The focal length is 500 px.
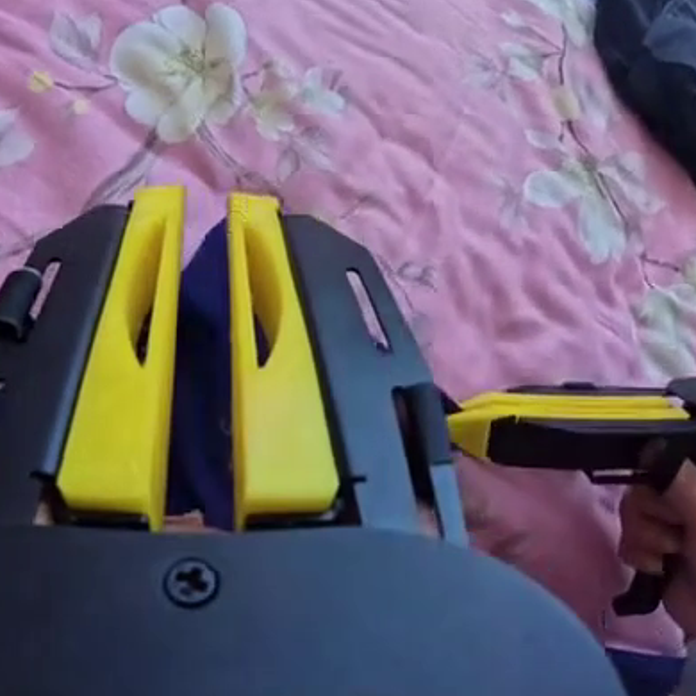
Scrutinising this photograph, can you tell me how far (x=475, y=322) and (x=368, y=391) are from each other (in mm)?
219

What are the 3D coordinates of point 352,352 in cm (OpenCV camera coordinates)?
(0.1, 0.1, 8.8)

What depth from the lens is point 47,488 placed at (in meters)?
0.062

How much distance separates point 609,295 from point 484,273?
116mm

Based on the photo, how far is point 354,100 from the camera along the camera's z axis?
285mm

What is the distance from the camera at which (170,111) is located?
22.5 cm

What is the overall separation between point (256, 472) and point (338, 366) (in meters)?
0.023

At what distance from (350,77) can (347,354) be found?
0.860 feet

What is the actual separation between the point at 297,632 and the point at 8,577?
32 millimetres

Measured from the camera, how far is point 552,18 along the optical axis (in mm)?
405

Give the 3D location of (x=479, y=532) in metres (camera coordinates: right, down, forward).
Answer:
(0.071, 0.098, 0.266)

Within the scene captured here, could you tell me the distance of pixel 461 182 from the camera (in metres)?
0.309

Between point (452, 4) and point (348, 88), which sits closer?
point (348, 88)

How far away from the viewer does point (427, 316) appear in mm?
277

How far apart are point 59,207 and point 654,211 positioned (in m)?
0.448

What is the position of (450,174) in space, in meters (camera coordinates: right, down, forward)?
(0.068, -0.104, 0.306)

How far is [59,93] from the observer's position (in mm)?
199

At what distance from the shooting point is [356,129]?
11.06 inches

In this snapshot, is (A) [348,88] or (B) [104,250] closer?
(B) [104,250]

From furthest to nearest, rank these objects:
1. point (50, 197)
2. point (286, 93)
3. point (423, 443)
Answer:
point (286, 93)
point (50, 197)
point (423, 443)

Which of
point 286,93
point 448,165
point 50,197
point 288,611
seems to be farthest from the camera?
point 448,165

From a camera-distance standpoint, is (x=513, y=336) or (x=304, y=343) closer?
(x=304, y=343)

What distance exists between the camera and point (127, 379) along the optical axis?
0.245ft
